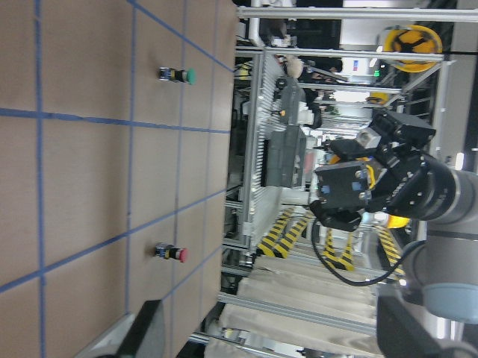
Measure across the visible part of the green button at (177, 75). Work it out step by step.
Actual size ≈ 8.7 cm
Opposite edges: (157, 74), (194, 76)
Size in pixels = √((194 − 157)² + (76 − 74)²) = 37 px
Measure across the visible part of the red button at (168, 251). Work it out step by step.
Actual size ≈ 9.2 cm
Opposite edges: (151, 248), (185, 255)
Size in pixels = √((185 − 151)² + (255 − 248)²) = 35 px
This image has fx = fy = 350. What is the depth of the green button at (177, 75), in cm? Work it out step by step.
Distance from the camera = focal length × actual size ÷ size in pixels = 350 × 8.7 ÷ 37 = 82.3 cm
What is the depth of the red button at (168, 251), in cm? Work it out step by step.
Distance from the camera = focal length × actual size ÷ size in pixels = 350 × 9.2 ÷ 35 = 92.0 cm
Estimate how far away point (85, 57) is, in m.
0.578
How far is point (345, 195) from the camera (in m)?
0.369
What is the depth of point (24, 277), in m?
0.511
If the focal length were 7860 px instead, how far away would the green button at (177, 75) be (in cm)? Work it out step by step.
Distance from the camera = focal length × actual size ÷ size in pixels = 7860 × 8.7 ÷ 37 = 1848.2 cm
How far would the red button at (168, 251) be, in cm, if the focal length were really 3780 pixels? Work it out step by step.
Distance from the camera = focal length × actual size ÷ size in pixels = 3780 × 9.2 ÷ 35 = 993.6 cm
